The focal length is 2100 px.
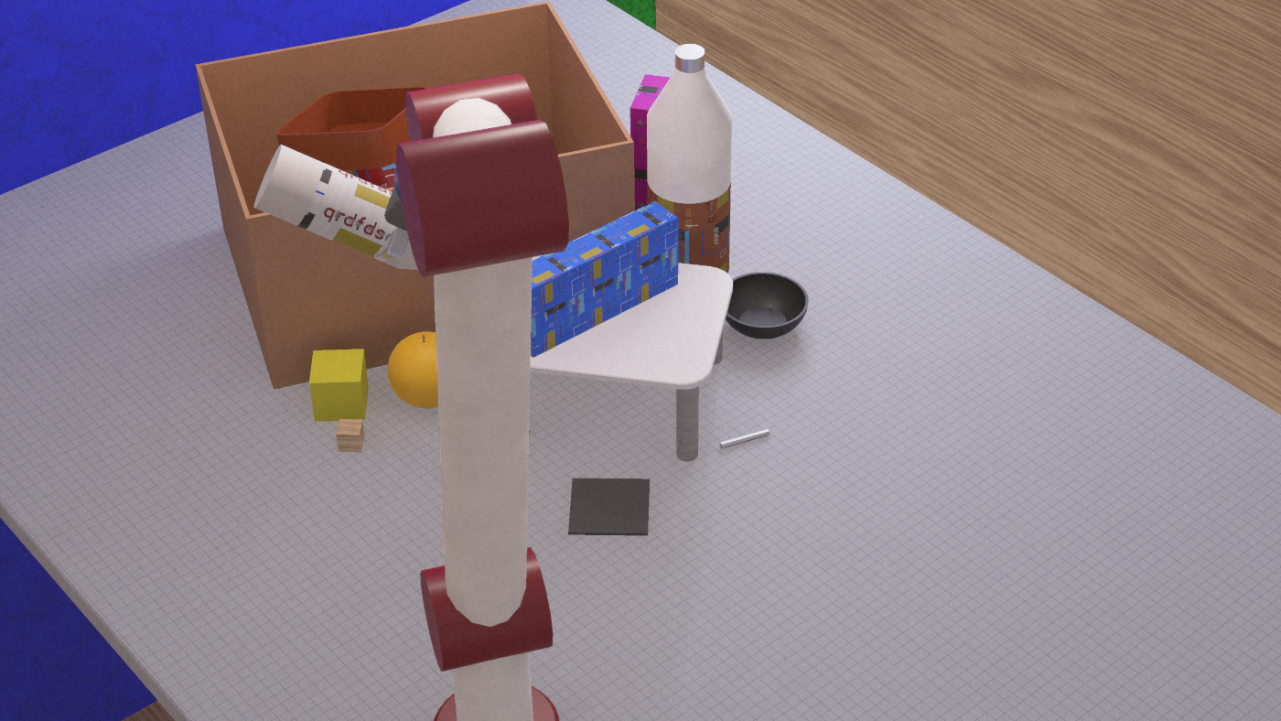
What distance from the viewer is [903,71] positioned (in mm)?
4380

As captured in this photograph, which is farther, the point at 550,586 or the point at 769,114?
the point at 769,114

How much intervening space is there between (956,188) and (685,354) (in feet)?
6.887

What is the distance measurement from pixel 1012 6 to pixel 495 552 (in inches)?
128.37

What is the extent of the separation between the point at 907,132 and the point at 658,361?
226.0 cm

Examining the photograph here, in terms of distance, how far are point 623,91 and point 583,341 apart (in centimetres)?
63.4

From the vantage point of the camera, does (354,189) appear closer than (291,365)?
Yes

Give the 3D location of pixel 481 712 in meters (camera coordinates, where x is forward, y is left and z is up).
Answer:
(1.744, 0.132, -0.292)

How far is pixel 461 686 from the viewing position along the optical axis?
173.8 cm

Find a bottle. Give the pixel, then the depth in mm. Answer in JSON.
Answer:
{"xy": [693, 160], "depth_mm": 2143}

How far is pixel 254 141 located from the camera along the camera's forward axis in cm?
235.1

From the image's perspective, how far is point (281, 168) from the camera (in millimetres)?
1810

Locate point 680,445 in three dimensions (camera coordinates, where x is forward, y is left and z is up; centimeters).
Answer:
(209.4, -4.0, -8.4)

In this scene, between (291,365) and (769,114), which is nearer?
(291,365)

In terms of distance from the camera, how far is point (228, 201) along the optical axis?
7.355ft

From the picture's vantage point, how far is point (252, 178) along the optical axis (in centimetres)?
238.1

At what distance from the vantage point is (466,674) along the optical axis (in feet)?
5.644

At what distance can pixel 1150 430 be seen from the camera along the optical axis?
2133mm

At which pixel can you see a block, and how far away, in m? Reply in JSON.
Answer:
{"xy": [339, 384], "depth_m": 2.126}
